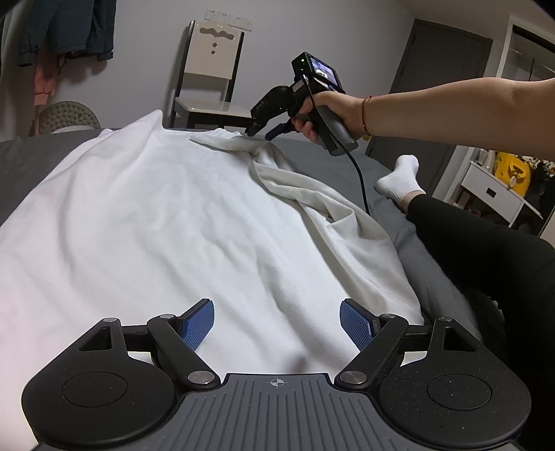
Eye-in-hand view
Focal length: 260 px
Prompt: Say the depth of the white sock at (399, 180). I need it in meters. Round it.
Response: ~0.52 meters

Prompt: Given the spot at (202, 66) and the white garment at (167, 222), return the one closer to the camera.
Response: the white garment at (167, 222)

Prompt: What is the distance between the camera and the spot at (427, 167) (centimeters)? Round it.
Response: ~211 centimeters

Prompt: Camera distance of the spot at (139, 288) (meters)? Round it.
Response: ~0.18 meters

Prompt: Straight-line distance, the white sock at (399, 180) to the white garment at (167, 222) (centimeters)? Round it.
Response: ~48 centimeters

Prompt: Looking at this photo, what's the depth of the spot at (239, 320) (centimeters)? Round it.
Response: ~19 centimeters

